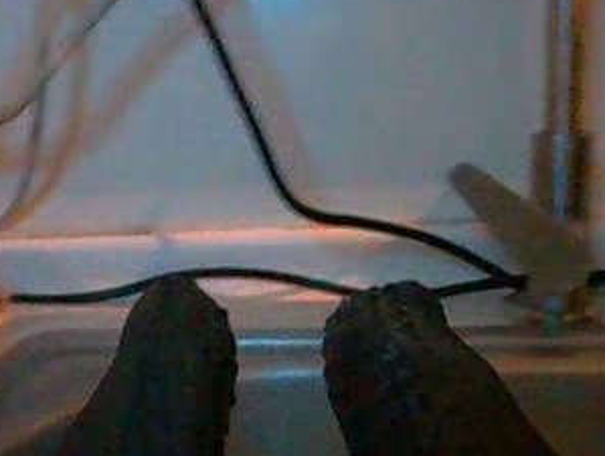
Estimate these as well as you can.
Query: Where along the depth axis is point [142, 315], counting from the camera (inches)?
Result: 3.8in.
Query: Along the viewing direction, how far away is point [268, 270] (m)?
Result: 0.423m.
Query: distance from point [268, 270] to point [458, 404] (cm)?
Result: 34.9cm.
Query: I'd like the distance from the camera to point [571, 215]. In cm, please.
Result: 37.2cm.
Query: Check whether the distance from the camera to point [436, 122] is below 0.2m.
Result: No.
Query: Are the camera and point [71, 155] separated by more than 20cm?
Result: Yes.
